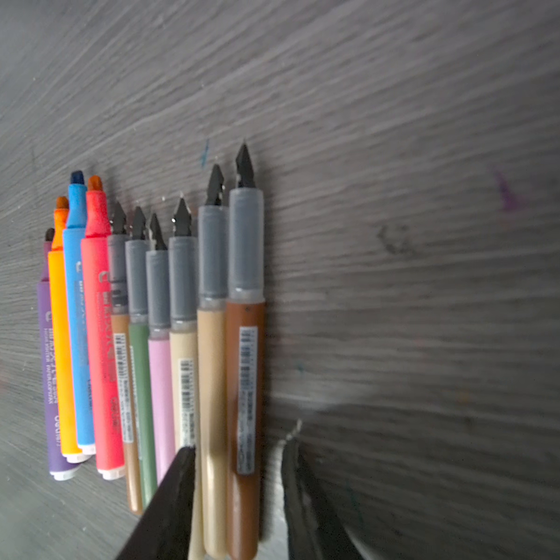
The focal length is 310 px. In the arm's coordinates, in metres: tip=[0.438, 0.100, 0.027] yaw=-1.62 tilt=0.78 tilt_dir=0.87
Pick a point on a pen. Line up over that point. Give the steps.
Pen: at (247, 199)
Spot straight below the gripper: (244, 457)
Offset right in the picture: about 0.001 m
Offset up in the picture: about 0.073 m
Picture right, in the arm's axes = (cos(yaw), sin(yaw)) = (cos(-1.62), sin(-1.62)) = (-0.049, -0.999)
Picture up, in the arm's axes = (-sin(yaw), cos(yaw)) = (0.999, -0.049)
Move = offset right * picture right + offset up * picture up = 0.001 * (-0.049, -0.999) + 0.073 * (0.999, -0.049) = (0.073, -0.005) m
Target = tip + move = (0.438, 0.100) + (0.073, -0.005) = (0.511, 0.095) m
Length of the move = sqrt(0.073^2 + (-0.005)^2) = 0.073 m
Lined up before moving (within 0.02 m)? 0.073 >= 0.02, so no
